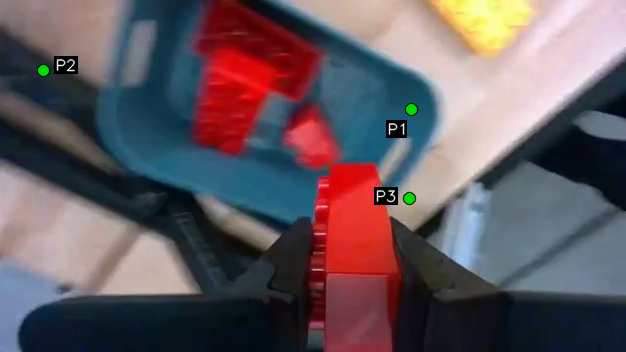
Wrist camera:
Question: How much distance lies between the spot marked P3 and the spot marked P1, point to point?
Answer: 11 centimetres

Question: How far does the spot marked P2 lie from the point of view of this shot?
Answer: 18 centimetres

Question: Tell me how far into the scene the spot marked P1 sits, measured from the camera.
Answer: 18 centimetres

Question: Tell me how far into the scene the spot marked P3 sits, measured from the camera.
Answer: 27 centimetres

